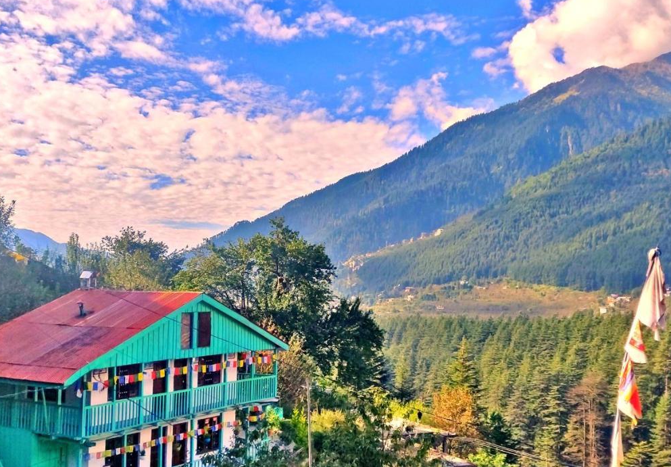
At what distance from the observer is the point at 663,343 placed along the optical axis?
218 feet

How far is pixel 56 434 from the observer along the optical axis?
16.9m

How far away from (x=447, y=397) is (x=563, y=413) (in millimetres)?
17573

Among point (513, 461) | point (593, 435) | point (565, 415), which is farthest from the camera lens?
point (565, 415)

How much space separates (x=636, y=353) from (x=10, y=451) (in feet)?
59.2

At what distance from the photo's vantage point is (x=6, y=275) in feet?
104

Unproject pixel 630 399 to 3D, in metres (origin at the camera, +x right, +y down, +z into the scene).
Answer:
(3.73, 2.10, 7.32)

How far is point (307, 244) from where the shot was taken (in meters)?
43.4

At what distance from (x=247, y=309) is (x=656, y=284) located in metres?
36.6

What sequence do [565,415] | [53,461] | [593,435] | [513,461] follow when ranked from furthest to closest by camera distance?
[565,415]
[593,435]
[513,461]
[53,461]

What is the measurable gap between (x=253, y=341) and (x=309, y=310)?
56.7 ft

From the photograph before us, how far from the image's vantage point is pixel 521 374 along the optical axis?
255ft

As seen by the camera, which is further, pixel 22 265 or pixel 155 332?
pixel 22 265

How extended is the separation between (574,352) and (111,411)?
73914 millimetres

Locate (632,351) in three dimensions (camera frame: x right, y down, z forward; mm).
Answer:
(3801, 1505, 7410)

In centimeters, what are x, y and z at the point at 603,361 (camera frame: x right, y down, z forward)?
(3356, 1612, 7278)

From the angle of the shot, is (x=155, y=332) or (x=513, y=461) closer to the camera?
(x=155, y=332)

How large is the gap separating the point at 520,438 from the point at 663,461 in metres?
15.0

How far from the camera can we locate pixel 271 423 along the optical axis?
82.3 feet

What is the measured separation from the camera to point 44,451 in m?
17.8

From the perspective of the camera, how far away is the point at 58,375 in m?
16.4

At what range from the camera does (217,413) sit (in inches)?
870

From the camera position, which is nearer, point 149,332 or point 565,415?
point 149,332
